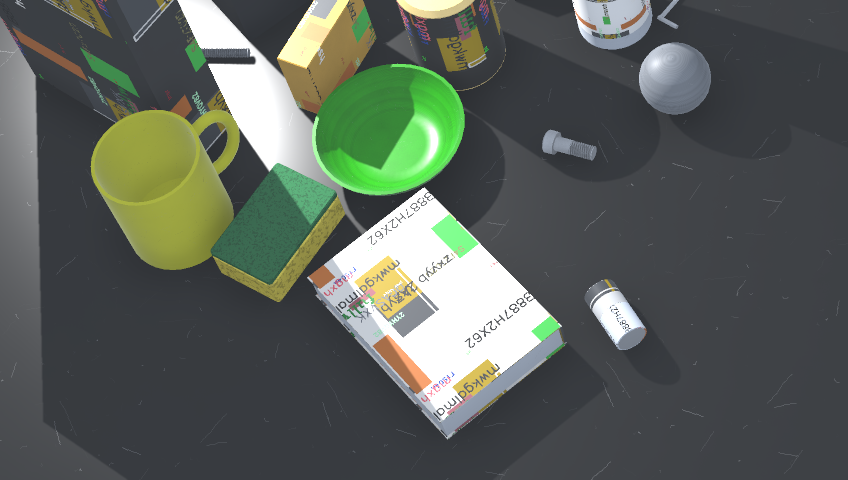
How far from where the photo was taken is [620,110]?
6.142 feet

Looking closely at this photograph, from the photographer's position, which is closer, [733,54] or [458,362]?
[458,362]

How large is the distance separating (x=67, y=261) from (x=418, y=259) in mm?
304

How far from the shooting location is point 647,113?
1.866 meters

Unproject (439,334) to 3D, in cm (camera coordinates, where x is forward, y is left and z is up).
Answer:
(176.5, -1.2, -7.2)

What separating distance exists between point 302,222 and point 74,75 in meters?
0.249

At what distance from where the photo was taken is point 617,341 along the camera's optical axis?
1744mm

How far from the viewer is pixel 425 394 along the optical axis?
1.741m

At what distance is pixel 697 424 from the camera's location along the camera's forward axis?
5.636 feet

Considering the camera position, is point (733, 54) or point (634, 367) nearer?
point (634, 367)

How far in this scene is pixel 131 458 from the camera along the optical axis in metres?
1.797

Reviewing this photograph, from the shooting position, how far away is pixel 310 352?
1.814 meters

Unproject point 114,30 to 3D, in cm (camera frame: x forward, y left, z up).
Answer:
(176.8, 23.5, 15.9)

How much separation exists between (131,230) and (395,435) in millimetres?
271

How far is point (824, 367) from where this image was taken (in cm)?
172.1

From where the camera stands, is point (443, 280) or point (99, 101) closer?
point (443, 280)

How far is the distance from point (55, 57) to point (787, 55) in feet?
1.966

